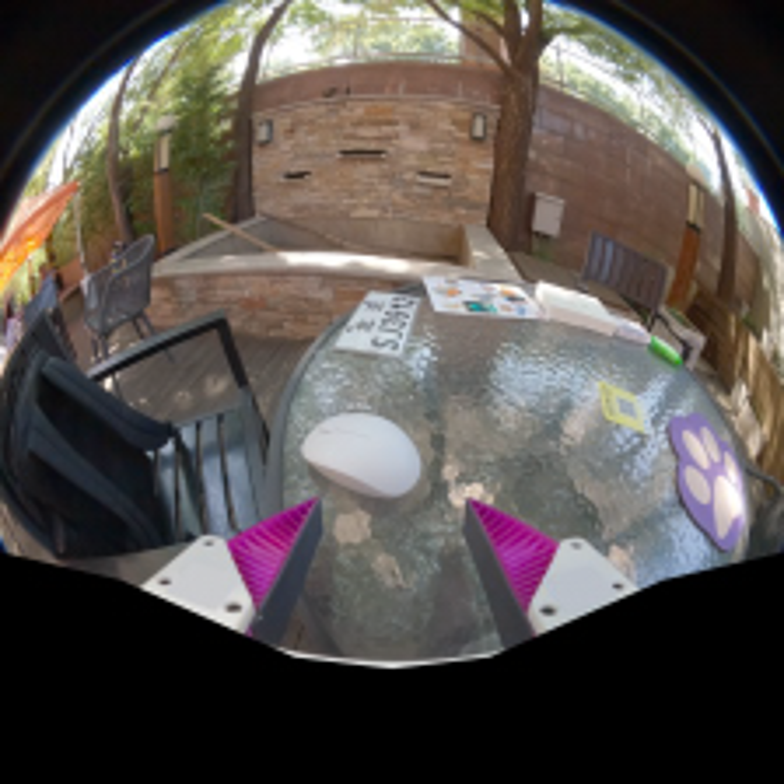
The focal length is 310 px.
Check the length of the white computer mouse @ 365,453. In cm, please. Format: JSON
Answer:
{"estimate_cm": 9}
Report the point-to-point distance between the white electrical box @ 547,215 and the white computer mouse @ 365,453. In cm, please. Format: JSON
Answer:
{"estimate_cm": 341}
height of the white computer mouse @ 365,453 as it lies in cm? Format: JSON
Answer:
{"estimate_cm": 4}
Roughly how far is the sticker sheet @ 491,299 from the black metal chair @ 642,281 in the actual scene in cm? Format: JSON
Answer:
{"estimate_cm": 127}
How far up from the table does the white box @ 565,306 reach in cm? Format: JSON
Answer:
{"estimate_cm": 3}
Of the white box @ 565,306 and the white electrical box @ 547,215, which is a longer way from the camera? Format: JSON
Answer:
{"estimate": "white electrical box"}
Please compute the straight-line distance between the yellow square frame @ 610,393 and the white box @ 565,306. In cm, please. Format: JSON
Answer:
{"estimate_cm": 21}
